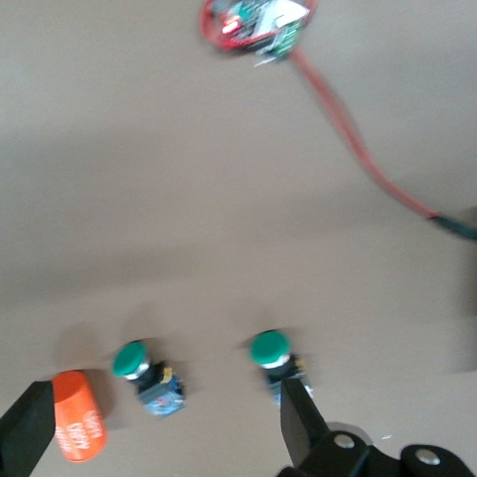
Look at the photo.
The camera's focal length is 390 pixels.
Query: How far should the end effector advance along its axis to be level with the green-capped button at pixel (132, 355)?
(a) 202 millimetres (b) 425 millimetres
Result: a
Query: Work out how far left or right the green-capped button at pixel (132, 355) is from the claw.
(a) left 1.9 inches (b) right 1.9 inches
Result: a
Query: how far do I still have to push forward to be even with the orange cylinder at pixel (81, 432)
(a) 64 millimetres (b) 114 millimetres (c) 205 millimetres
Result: c
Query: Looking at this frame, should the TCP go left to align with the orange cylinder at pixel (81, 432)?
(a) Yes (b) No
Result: a
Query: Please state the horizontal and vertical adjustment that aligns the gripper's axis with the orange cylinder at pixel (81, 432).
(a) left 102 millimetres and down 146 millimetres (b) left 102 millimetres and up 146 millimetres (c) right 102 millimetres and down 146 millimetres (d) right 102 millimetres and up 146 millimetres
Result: a
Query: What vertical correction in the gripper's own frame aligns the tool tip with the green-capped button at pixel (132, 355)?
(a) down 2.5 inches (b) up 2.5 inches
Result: a
